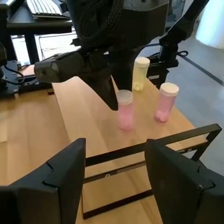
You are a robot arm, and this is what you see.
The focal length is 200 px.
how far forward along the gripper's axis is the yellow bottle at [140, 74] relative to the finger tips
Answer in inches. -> 11.0 in
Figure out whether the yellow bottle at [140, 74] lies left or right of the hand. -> Right
